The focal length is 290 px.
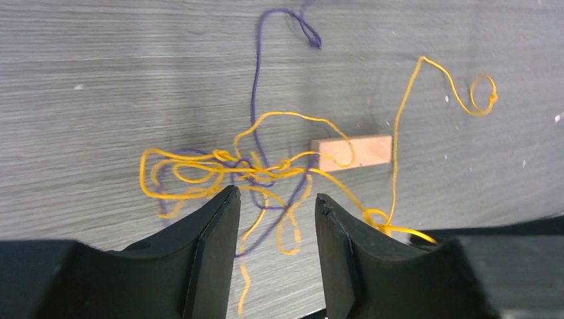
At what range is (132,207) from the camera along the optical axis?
18.8 centimetres

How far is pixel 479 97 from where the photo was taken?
0.313 metres

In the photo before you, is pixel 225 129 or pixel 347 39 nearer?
pixel 225 129

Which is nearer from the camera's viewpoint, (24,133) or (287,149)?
(24,133)

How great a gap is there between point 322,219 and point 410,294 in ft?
0.230

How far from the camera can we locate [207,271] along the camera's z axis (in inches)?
3.34

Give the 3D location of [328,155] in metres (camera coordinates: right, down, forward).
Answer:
(0.037, -0.003, 0.228)

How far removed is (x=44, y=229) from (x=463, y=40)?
38.1 centimetres

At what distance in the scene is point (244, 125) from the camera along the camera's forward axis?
8.24 inches

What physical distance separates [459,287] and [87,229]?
0.207 meters

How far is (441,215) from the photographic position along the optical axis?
0.326 meters

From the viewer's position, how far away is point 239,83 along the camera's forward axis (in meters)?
0.202

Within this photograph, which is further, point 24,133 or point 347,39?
point 347,39

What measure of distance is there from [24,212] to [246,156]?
137 millimetres

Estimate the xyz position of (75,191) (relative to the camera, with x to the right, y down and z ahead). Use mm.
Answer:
(-126, 19, 173)

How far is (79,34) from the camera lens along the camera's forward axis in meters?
0.159

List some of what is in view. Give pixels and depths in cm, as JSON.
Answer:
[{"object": "small wooden block", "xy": [374, 151], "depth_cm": 24.6}]

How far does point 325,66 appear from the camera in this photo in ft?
0.745
